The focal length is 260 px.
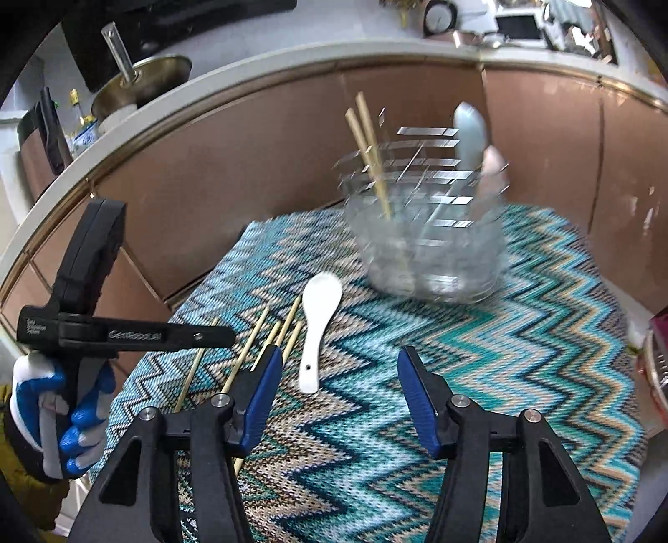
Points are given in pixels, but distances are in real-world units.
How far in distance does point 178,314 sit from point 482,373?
16.20 inches

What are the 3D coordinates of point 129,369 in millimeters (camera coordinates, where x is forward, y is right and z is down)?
(489, -565, 227)

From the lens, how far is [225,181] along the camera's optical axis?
0.45m

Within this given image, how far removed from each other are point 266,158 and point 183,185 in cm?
17.7

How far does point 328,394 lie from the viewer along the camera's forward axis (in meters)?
0.20

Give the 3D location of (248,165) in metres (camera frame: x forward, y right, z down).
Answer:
(0.454, -0.184, -0.239)

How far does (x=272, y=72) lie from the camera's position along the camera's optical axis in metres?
0.37

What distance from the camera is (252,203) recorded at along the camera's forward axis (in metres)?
0.50

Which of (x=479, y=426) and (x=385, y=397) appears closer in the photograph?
(x=479, y=426)

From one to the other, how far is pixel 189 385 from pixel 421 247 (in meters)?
0.28

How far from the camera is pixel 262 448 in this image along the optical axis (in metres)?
0.17

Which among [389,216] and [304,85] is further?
[304,85]

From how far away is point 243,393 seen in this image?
0.264ft

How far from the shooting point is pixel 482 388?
0.537ft

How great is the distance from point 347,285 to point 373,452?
7.29 inches

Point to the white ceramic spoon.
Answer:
[315,330]

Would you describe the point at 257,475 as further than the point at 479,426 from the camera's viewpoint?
Yes

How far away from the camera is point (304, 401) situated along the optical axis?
7.90 inches
